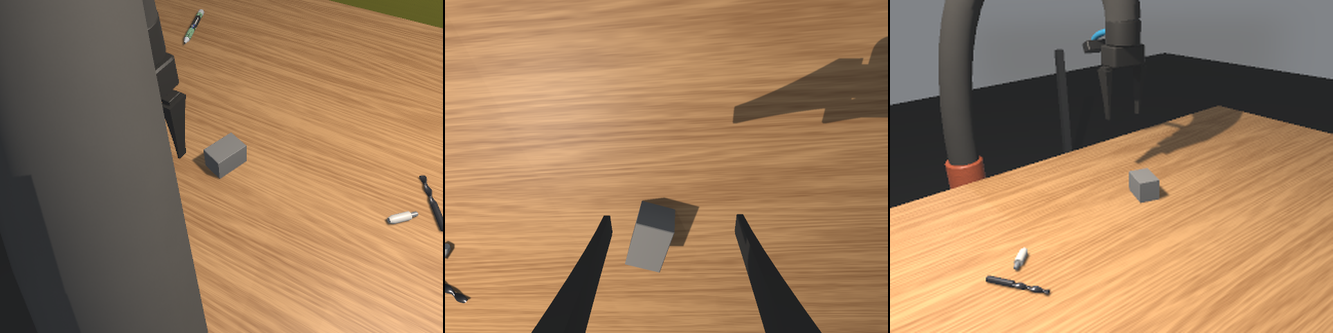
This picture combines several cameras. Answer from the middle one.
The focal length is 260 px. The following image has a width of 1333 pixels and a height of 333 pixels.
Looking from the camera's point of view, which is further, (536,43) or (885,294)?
(885,294)

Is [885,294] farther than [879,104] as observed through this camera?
Yes

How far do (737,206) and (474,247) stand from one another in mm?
374

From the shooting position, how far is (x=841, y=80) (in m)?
0.249

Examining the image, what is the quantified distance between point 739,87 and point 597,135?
0.159 m

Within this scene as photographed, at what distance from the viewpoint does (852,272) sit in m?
0.356

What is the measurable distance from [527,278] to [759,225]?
35.1 cm

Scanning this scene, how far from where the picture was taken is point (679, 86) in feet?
0.850

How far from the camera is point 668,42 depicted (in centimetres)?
24.2

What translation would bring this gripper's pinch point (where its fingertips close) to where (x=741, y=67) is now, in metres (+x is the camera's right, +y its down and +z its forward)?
(0.068, -0.130, 0.090)

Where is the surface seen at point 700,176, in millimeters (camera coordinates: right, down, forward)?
(40, 12, 302)

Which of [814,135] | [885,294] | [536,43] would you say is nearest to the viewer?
[536,43]

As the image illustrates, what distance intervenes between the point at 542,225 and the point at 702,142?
0.241m

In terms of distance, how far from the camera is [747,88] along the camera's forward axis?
257 millimetres

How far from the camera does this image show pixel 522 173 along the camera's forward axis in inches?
12.31

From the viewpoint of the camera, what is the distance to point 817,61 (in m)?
0.243

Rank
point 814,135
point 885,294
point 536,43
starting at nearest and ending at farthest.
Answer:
point 536,43 → point 814,135 → point 885,294

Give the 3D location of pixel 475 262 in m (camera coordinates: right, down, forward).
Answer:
(-0.286, 0.143, 0.384)

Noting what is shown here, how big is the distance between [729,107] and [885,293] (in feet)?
1.193

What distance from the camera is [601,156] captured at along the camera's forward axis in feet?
0.976

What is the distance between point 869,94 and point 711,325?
0.390 meters

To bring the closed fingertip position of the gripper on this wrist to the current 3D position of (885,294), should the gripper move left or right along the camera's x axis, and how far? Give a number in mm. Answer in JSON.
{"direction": "right", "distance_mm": 311}

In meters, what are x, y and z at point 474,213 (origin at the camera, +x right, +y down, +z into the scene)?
(-0.258, 0.063, 0.344)

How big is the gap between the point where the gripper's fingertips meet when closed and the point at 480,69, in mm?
256

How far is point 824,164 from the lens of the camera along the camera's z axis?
28.8 cm
